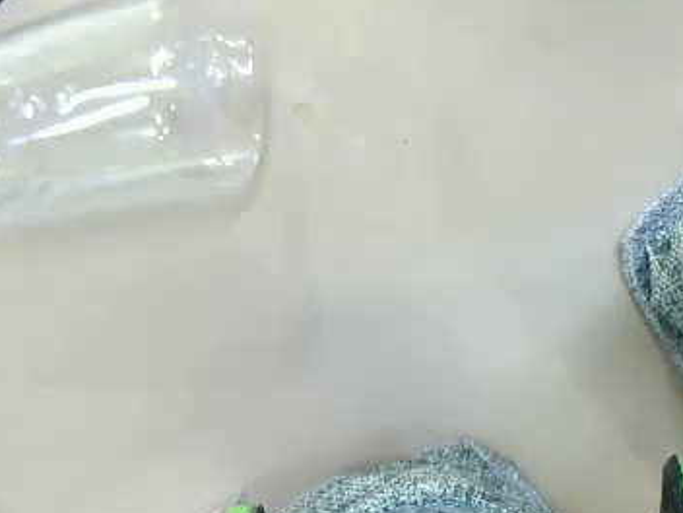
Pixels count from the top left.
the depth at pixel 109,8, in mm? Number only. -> 304
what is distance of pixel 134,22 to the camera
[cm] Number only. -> 30.5
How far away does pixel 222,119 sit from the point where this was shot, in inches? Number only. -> 11.1
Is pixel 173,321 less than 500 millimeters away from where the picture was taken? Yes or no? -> Yes.
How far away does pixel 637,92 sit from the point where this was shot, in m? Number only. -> 0.239
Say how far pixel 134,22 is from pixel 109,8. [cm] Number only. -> 1.5
